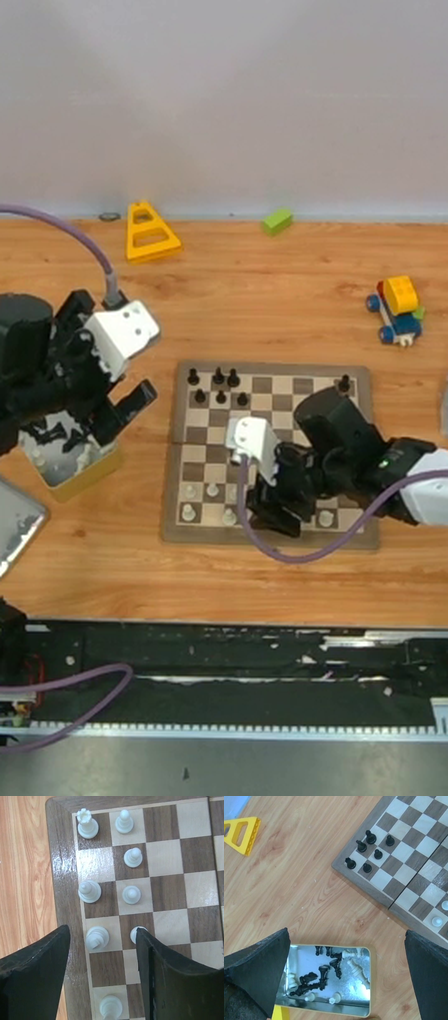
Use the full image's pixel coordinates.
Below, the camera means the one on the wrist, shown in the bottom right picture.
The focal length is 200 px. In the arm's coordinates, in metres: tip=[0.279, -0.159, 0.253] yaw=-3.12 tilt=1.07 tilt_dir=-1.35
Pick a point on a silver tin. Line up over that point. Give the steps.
Silver tin: at (360, 980)
Where the gripper would land: (389, 938)
Error right in the picture ≈ -0.056 m
Error up in the picture ≈ -0.080 m
Picture right, in the arm's axes = (cos(yaw), sin(yaw)) = (cos(-3.12), sin(-3.12)) = (-1.000, -0.022)
Picture up, in the arm's axes = (-sin(yaw), cos(yaw)) = (0.022, -1.000)
Move = error right * picture right + error up * picture up = -0.056 * (-1.000, -0.022) + (-0.080) * (0.022, -1.000) = (0.054, 0.081) m
New position = tip + move = (0.279, -0.159) + (0.054, 0.081) = (0.333, -0.078) m
Distance to move = sqrt(0.054^2 + 0.081^2) = 0.097 m
Lined up to begin with (within 0.02 m)? 0.097 >= 0.02, so no
